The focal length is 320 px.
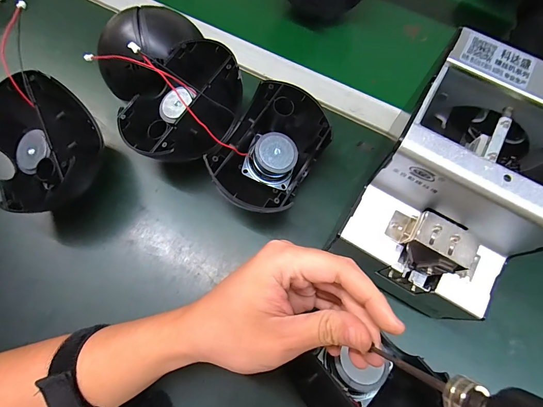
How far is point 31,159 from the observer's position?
30.1 centimetres

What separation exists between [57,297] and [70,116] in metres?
0.18

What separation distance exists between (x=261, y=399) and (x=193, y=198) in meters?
0.20

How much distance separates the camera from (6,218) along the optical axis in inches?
12.81

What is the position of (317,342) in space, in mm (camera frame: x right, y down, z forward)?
(27, 83, 190)

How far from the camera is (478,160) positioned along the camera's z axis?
208 millimetres

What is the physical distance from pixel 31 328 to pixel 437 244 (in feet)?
1.19

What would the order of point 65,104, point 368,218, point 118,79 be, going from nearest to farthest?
point 368,218 < point 65,104 < point 118,79

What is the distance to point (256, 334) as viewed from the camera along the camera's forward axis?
19.0cm

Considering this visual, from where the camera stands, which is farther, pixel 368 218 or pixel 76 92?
pixel 76 92

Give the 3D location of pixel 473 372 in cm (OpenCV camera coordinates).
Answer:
(18.9, 15.8, 29.8)

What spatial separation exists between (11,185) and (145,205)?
0.12m

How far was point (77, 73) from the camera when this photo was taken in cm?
40.1

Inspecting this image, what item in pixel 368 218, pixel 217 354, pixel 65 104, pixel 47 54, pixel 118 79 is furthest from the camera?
pixel 47 54

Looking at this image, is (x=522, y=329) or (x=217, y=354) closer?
(x=217, y=354)

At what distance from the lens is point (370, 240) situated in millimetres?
258

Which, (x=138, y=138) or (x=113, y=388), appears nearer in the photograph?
(x=113, y=388)

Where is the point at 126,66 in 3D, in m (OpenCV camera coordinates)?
(-0.155, -0.147, 0.343)

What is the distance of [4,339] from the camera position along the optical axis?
294mm

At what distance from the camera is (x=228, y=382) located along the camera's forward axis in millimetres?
285

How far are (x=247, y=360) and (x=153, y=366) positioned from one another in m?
0.07

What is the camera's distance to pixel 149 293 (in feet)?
1.02

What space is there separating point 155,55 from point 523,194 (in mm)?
350
